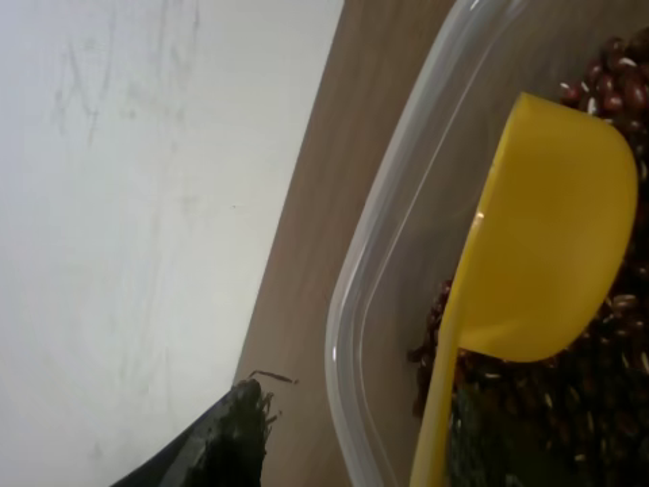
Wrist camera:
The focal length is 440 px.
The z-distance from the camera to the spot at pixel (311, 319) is 38.7 cm.
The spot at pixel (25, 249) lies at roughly 44.3 cm from the camera.
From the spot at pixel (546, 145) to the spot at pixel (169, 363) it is 58.7 cm.
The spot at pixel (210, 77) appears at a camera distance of 38.7 cm.
